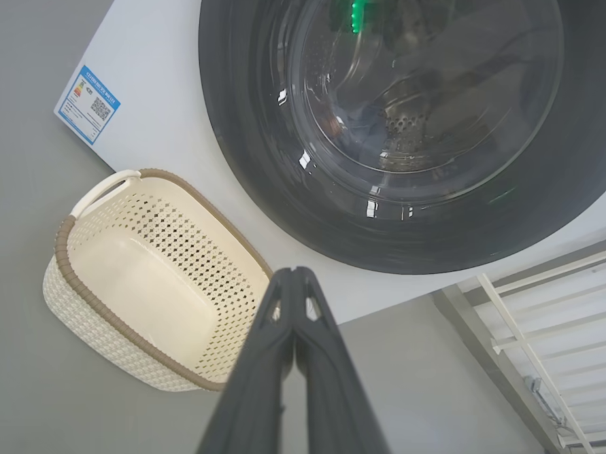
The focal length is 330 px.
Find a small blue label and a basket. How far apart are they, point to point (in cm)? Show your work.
Small blue label: at (90, 105), depth: about 45.0 cm
Basket: at (156, 280), depth: about 52.6 cm
Offset across the image: about 26.4 cm
Depth offset = 52.6 - 45.0 = 7.6 cm
Total distance = sqrt(offset across the image^2 + depth offset^2) = sqrt(26.4^2 + 7.6^2) = 27.5 cm
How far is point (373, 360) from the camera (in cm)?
90.3
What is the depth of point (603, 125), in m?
0.307
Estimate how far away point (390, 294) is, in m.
0.534
